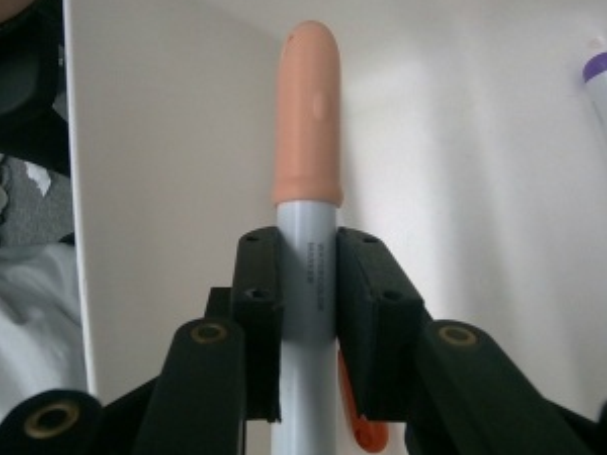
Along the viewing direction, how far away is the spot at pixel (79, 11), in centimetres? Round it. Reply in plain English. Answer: Estimated at 12 centimetres.
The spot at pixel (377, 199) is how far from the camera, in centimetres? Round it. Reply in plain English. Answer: It's 22 centimetres away.
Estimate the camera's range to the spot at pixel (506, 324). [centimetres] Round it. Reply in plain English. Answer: About 20 centimetres.
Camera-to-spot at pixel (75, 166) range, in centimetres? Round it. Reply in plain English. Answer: I'd estimate 11 centimetres.
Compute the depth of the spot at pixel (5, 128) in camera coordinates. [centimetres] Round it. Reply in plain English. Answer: 31 centimetres, roughly.
